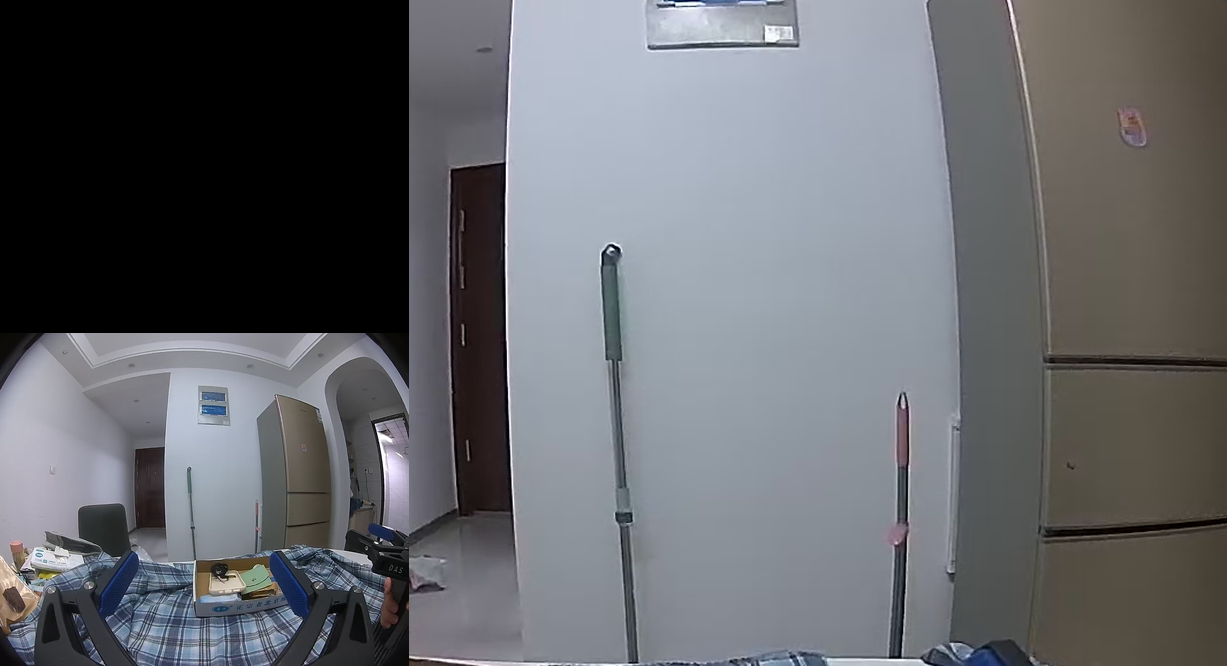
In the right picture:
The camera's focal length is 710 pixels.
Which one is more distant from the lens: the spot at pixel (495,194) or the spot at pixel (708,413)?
The spot at pixel (495,194), it's more distant.

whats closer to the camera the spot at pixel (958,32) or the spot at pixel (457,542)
the spot at pixel (958,32)

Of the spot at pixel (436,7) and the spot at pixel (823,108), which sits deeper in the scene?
That would be the spot at pixel (436,7).

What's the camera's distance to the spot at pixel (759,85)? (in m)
Roughly 1.5 m from the viewpoint.

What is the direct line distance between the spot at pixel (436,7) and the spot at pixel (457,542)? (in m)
Somewhere around 2.7 m.

